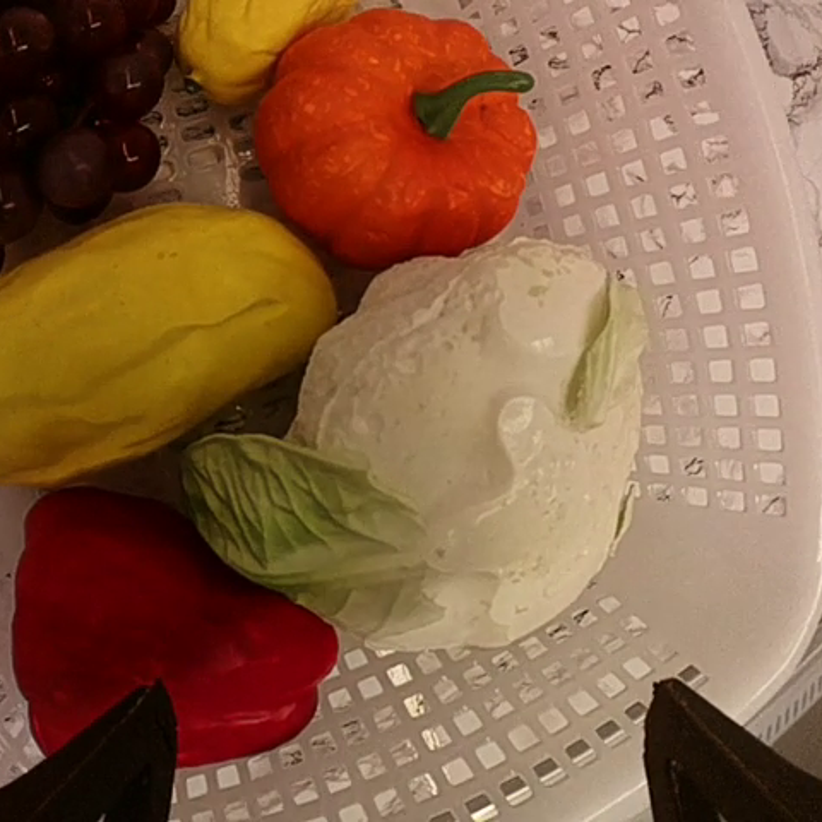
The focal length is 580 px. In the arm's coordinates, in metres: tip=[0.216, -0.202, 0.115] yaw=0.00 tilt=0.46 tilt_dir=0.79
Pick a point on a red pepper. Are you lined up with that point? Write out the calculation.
Red pepper: pixel (151, 625)
Where the gripper would land: (353, 632)
Error right in the image ≈ -0.047 m
Error up in the image ≈ 0.007 m
Image right, in the arm's axes = (cos(yaw), sin(yaw)) = (cos(0.00), sin(0.00)) = (1.000, 0.000)
Image up, in the arm's axes = (-sin(yaw), cos(yaw)) = (0.000, 1.000)
Move = error right × image right + error up × image up = -0.047 × (1.000, 0.000) + 0.007 × (0.000, 1.000) = (-0.047, 0.007) m
Goal = tip + move = (0.216, -0.202) + (-0.047, 0.007) = (0.169, -0.195) m
Distance to move = √((-0.047)² + 0.007²) = 0.048 m
Lined up (within 0.02 m)? 0.048 ≥ 0.02, so no
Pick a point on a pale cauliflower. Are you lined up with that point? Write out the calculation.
Pale cauliflower: pixel (478, 446)
Where the gripper would land: (353, 632)
Error right in the image ≈ 0.024 m
Error up in the image ≈ 0.045 m
Image right, in the arm's axes = (cos(yaw), sin(yaw)) = (cos(0.00), sin(0.00)) = (1.000, 0.000)
Image up, in the arm's axes = (-sin(yaw), cos(yaw)) = (0.000, 1.000)
Move = error right × image right + error up × image up = 0.024 × (1.000, 0.000) + 0.045 × (0.000, 1.000) = (0.024, 0.045) m
Goal = tip + move = (0.216, -0.202) + (0.024, 0.045) = (0.240, -0.157) m
Distance to move = √(0.024² + 0.045²) = 0.051 m
Lined up (within 0.02 m)? 0.051 ≥ 0.02, so no
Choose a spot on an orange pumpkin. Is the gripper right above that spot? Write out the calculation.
Orange pumpkin: pixel (393, 131)
Where the gripper would land: (353, 632)
Error right in the image ≈ 0.015 m
Error up in the image ≈ 0.120 m
Image right, in the arm's axes = (cos(yaw), sin(yaw)) = (cos(0.00), sin(0.00)) = (1.000, 0.000)
Image up, in the arm's axes = (-sin(yaw), cos(yaw)) = (0.000, 1.000)
Move = error right × image right + error up × image up = 0.015 × (1.000, 0.000) + 0.120 × (0.000, 1.000) = (0.015, 0.120) m
Goal = tip + move = (0.216, -0.202) + (0.015, 0.120) = (0.231, -0.082) m
Distance to move = √(0.015² + 0.120²) = 0.121 m
Lined up (within 0.02 m)? 0.121 ≥ 0.02, so no
